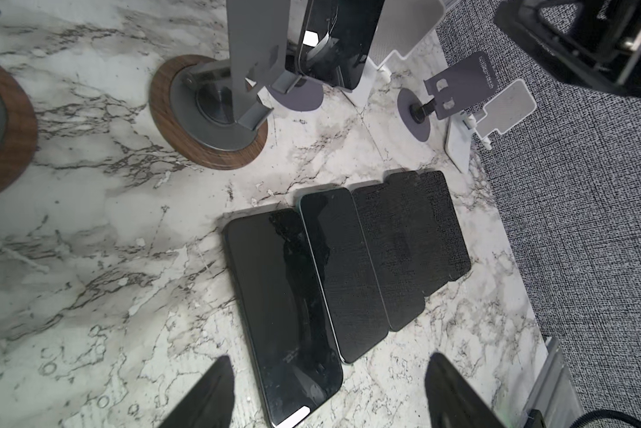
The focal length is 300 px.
Measured sideways from the fingers, the position of the phone at (276,284) is 4 cm to the left.
The camera is separated from the phone at (276,284) by 23 cm.
